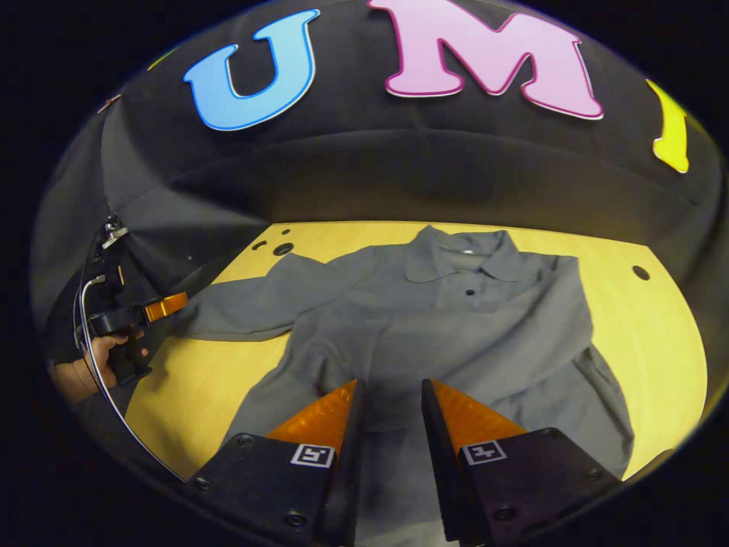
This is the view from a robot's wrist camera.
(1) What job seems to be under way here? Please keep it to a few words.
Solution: Folding a shirt
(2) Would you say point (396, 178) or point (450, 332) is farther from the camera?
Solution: Point (396, 178)
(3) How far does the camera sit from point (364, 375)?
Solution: 10.9 inches
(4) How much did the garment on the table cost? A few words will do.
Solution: Can't tell from the photo
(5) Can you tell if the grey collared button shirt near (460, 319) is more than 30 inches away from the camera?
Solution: No
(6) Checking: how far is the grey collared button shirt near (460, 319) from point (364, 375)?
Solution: 6.3 inches
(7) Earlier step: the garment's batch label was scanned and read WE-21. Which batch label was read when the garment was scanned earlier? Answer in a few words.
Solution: WE-21
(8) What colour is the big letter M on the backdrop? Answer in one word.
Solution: Pink
